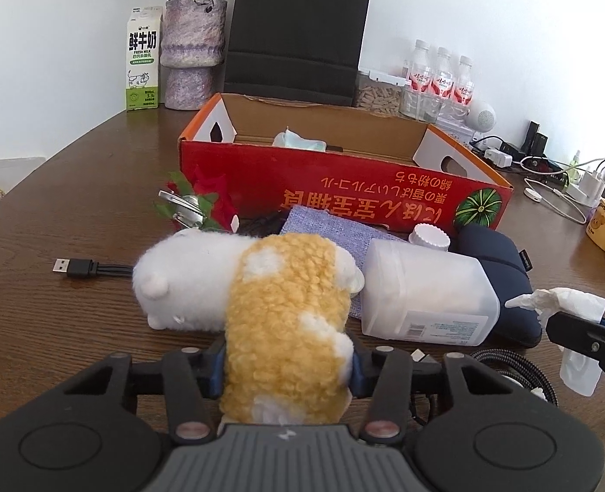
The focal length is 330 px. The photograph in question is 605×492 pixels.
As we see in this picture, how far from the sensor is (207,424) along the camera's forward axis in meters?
0.060

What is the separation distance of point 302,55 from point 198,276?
1.839 ft

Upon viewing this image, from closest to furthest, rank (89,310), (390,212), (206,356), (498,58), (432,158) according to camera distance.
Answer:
(206,356), (89,310), (390,212), (432,158), (498,58)

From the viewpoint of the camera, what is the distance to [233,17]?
19.72 inches

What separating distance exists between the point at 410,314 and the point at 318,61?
55.2cm

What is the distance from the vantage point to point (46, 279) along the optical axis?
19.0 cm

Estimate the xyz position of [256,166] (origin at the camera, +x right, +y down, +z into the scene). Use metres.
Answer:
(-0.037, -0.064, 0.255)

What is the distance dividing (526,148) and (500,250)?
2.457 feet

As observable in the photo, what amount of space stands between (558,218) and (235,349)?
0.635 meters

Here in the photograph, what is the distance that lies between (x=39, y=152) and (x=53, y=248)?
806 millimetres

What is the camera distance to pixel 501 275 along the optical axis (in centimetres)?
23.0

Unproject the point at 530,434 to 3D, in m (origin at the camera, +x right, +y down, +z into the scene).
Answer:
(0.049, 0.039, 0.047)

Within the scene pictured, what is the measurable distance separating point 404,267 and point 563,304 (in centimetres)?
10.8

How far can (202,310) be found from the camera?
0.147 m

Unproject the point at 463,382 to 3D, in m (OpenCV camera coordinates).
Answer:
(0.045, 0.037, 0.077)

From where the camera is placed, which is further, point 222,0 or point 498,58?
point 498,58

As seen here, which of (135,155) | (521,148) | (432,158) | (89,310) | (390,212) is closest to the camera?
(89,310)

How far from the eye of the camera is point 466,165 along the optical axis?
1.229 feet

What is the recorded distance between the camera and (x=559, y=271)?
318mm

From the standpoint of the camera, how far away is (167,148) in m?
0.418

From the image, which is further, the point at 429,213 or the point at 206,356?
the point at 429,213

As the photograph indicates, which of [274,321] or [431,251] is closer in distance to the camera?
[274,321]

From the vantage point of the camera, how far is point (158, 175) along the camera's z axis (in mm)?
345
